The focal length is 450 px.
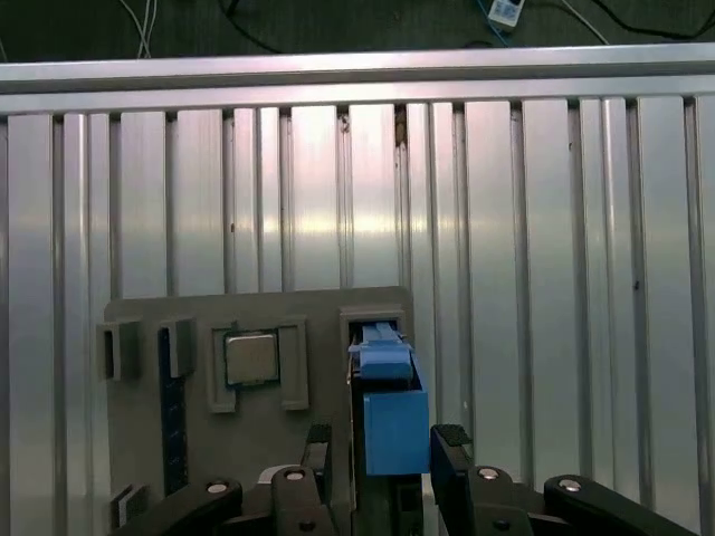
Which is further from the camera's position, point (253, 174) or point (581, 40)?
point (581, 40)

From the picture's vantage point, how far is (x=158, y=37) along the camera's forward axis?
1166 mm

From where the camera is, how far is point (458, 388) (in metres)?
0.301

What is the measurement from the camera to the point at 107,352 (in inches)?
10.83

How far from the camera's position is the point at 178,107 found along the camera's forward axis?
0.309 m

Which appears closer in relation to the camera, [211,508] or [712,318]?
[211,508]

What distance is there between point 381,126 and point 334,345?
0.153m

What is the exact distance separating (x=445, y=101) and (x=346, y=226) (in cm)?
11.1

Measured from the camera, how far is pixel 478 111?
0.306m

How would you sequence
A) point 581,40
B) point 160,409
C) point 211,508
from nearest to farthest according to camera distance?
point 211,508 < point 160,409 < point 581,40

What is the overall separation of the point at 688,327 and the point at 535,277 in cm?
11.1

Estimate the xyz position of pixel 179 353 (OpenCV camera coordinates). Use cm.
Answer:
(-10.9, 5.0, 27.5)

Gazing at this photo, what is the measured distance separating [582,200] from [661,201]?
5.5 cm

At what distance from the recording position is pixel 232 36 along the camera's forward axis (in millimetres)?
1158

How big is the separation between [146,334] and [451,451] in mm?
234

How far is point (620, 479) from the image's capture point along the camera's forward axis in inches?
11.71

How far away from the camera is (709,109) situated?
11.95 inches

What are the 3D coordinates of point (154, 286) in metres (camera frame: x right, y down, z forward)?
(-0.138, 0.009, 0.304)

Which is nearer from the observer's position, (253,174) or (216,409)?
(216,409)

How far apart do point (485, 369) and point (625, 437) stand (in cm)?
10.6

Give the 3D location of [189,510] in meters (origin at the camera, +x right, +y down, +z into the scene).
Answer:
(-0.037, 0.053, 0.097)

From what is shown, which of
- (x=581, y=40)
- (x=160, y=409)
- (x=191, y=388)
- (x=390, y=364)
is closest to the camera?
(x=390, y=364)

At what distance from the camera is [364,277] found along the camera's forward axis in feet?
0.993
